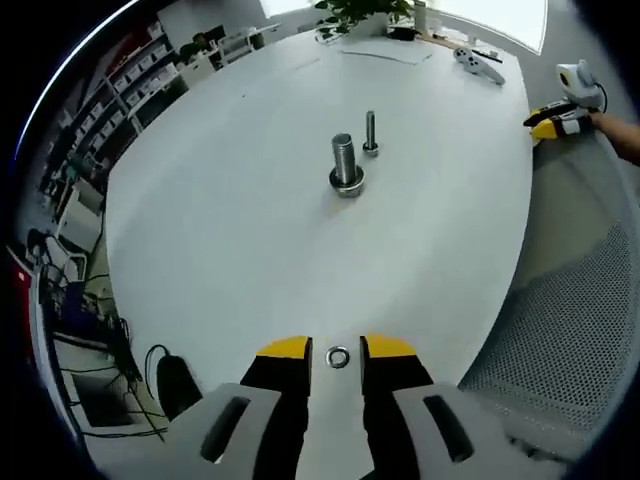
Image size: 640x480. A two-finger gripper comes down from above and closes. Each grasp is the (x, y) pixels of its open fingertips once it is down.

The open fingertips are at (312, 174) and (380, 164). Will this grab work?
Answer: Yes

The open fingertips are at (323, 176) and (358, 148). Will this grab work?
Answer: Yes

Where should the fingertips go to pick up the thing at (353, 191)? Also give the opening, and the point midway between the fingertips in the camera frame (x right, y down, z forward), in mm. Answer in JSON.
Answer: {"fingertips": [[324, 166], [366, 161]], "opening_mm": 40, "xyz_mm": [13, -74, 188]}

